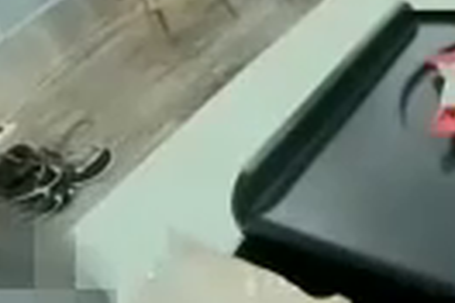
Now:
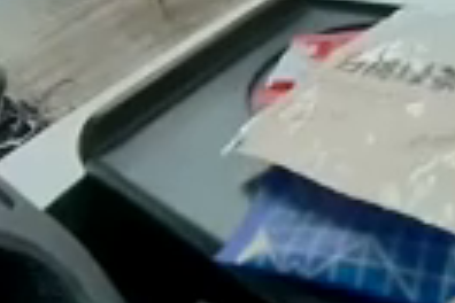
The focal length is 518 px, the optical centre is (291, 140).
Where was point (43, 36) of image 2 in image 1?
[50, 80]
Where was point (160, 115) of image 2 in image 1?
[312, 158]
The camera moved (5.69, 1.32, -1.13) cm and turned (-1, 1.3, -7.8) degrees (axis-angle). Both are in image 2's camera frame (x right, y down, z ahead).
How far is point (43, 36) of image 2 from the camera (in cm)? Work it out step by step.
Match in image 1: (50, 80)
Lens distortion: too large to triangulate
Depth ≈ 311.8 cm
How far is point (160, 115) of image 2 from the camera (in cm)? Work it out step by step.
Match in image 1: (312, 158)
Lens distortion: small
With the camera's turn undone = (312, 158) rotated by (1, -1.3, 7.8) degrees = (298, 151)
Disparity in x = 298 - 160 = 138 px
Pixels from centre = 298 - 291 = 7 px
Depth = (focal length * move right - pixels from centre * move ahead) / disparity = (518 * 5.69 - 7 * (-1.13)) / 138 = (2947.42 - (-7.91)) / 138 = 2955.33 / 138 = 21.4 cm
